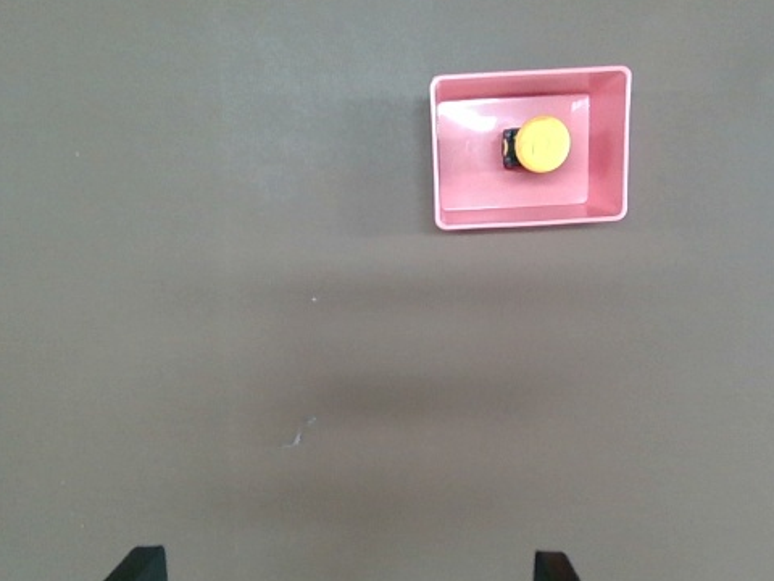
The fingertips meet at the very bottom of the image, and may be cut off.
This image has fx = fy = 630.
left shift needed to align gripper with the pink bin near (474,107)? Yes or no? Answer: no
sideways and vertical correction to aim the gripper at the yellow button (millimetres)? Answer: right 117 mm, up 168 mm
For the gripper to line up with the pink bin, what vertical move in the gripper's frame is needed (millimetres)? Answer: up 209 mm
